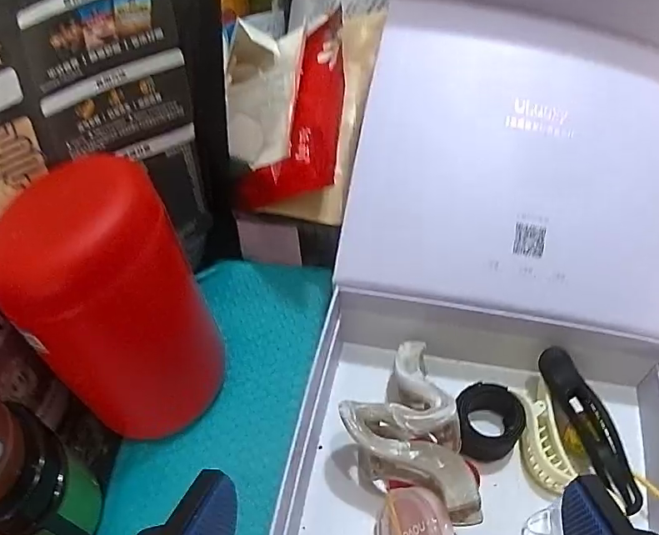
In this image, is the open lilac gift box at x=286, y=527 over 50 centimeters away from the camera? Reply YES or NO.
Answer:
NO
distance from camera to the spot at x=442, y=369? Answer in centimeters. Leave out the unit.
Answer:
32.4
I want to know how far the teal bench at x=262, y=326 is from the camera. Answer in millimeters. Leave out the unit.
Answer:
356
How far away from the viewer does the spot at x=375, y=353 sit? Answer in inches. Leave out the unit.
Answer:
13.1
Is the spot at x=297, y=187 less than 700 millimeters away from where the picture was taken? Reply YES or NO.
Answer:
YES
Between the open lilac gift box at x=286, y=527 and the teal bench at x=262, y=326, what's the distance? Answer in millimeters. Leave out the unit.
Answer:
155
